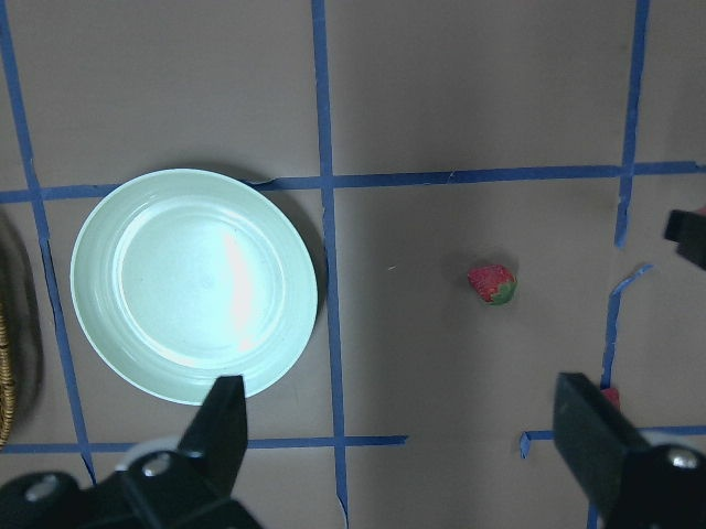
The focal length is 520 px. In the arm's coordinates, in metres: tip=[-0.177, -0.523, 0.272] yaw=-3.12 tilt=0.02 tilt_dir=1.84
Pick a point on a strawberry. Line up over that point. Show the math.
Strawberry: at (493, 281)
Going straight down, the gripper lands at: (381, 235)
Gap right in the image ≈ 0.087 m
Gap up in the image ≈ -0.035 m
Image right, in the arm's axes = (cos(yaw), sin(yaw)) = (cos(-3.12), sin(-3.12)) = (-1.000, -0.022)
Image up, in the arm's axes = (-sin(yaw), cos(yaw)) = (0.022, -1.000)
Move = gap right * image right + gap up * image up = 0.087 * (-1.000, -0.022) + (-0.035) * (0.022, -1.000) = (-0.088, 0.033) m
Goal = tip + move = (-0.177, -0.523) + (-0.088, 0.033) = (-0.265, -0.490) m
Length of the move = sqrt((-0.088)^2 + 0.033^2) = 0.094 m
Lined up before the move (within 0.02 m)? 0.094 >= 0.02, so no
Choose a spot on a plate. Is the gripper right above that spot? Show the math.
Plate: at (194, 281)
Going straight down, the gripper lands at: (381, 235)
Gap right in the image ≈ -0.156 m
Gap up in the image ≈ -0.037 m
Image right, in the arm's axes = (cos(yaw), sin(yaw)) = (cos(-3.12), sin(-3.12)) = (-1.000, -0.022)
Image up, in the arm's axes = (-sin(yaw), cos(yaw)) = (0.022, -1.000)
Move = gap right * image right + gap up * image up = -0.156 * (-1.000, -0.022) + (-0.037) * (0.022, -1.000) = (0.155, 0.040) m
Goal = tip + move = (-0.177, -0.523) + (0.155, 0.040) = (-0.022, -0.483) m
Length of the move = sqrt(0.155^2 + 0.040^2) = 0.160 m
Lined up (within 0.02 m)? 0.160 >= 0.02, so no
